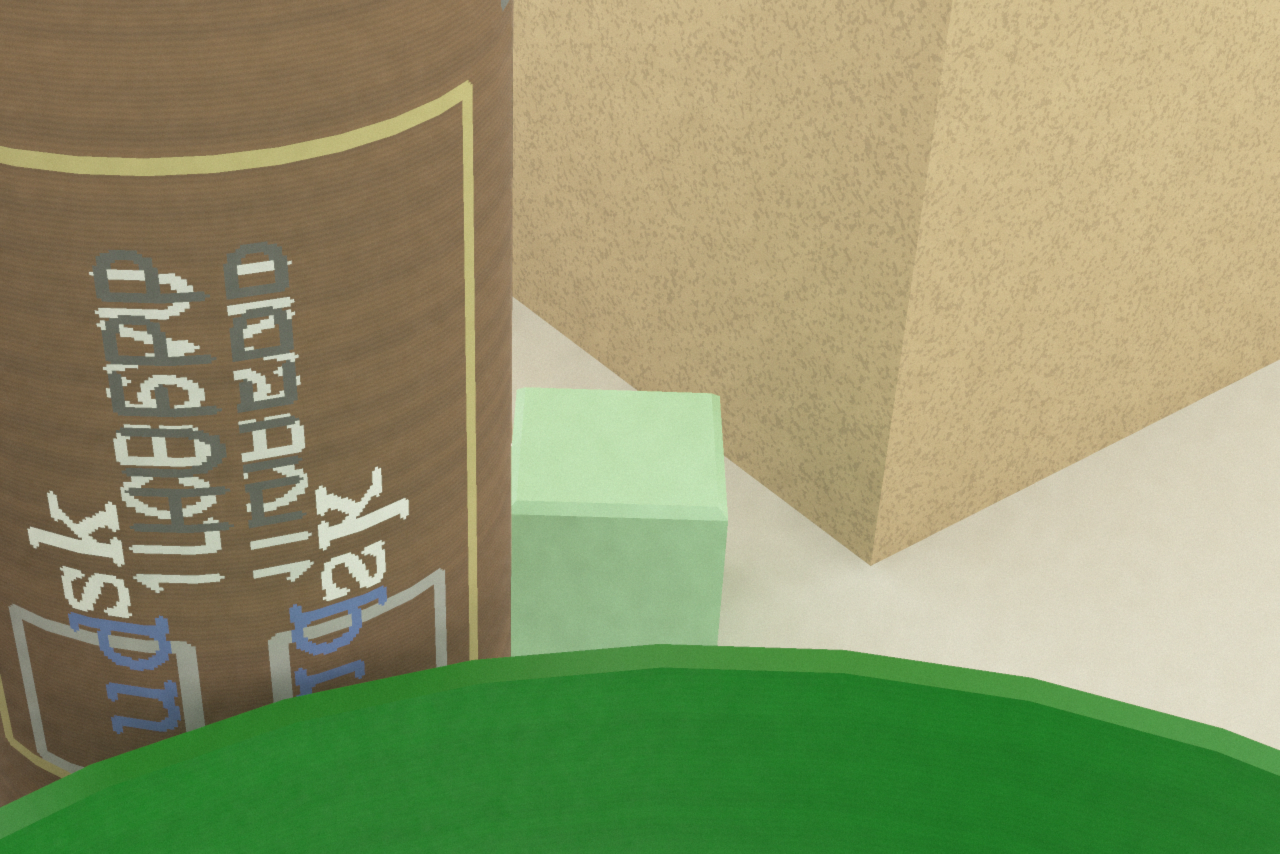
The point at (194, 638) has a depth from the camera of 6.1 inches.
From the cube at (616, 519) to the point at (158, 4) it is 4.8 inches.
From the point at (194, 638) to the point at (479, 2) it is 2.2 inches.
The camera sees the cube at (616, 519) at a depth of 9.4 inches.
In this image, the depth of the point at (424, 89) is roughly 5.5 inches.
